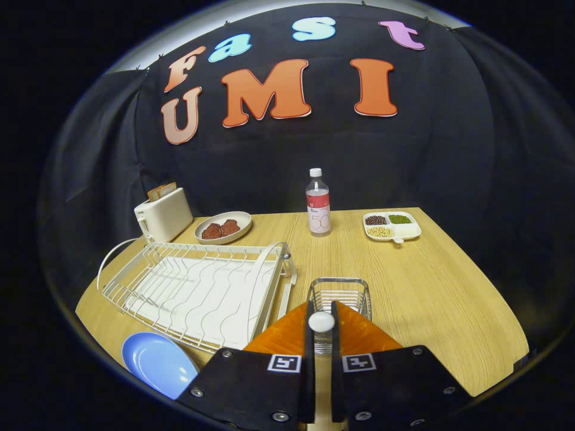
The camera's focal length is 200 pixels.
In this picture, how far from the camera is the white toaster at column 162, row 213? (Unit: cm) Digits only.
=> 55
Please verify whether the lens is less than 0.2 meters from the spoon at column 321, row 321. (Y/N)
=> Y
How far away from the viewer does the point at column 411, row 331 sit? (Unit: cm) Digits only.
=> 18
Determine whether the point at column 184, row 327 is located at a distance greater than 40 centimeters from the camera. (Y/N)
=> N
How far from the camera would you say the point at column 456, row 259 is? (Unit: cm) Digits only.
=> 29
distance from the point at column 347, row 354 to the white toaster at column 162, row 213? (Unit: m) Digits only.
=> 0.66
